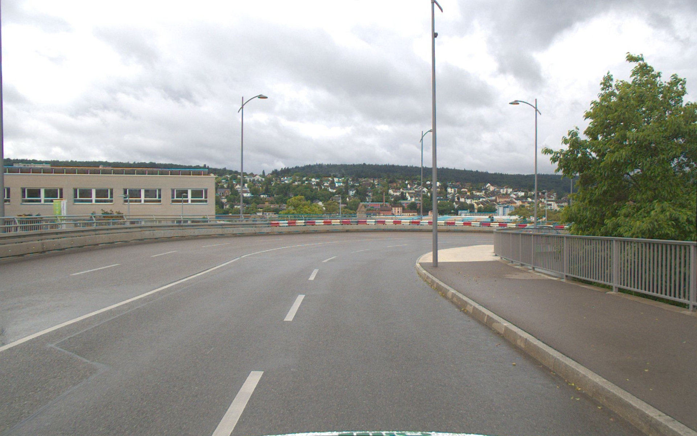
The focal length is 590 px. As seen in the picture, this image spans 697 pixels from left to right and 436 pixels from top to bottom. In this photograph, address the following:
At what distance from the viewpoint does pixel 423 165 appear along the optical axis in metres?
52.9

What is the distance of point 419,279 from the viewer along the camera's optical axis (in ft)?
51.8

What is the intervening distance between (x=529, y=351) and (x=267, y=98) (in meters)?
32.6

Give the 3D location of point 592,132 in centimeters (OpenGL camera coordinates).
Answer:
(524, 173, -1290)

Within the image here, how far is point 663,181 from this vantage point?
41.7 feet

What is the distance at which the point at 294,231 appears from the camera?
42.1 m

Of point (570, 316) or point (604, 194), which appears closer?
point (570, 316)

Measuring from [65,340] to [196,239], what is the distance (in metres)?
25.2

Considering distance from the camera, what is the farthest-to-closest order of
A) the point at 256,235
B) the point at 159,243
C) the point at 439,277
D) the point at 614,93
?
the point at 256,235 > the point at 159,243 > the point at 439,277 > the point at 614,93

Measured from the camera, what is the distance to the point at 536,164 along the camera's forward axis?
3626 cm

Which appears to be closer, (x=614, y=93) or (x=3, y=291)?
(x=3, y=291)

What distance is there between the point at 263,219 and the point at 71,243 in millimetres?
18343

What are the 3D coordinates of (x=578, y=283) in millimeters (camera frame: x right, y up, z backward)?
(5001, -1470, -13086)

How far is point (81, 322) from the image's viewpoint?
835 cm

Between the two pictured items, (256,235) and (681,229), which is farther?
(256,235)

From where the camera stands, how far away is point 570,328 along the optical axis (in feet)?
24.8

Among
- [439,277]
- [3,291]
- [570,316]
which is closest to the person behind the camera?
[570,316]

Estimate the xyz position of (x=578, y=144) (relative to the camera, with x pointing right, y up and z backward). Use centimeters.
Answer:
(522, 156, -1364)

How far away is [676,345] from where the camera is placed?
21.2 feet

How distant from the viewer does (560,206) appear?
14911mm

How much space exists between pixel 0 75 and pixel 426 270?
14.0 meters

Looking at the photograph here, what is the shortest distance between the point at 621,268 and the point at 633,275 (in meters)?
0.46

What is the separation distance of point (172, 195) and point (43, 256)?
4814 centimetres
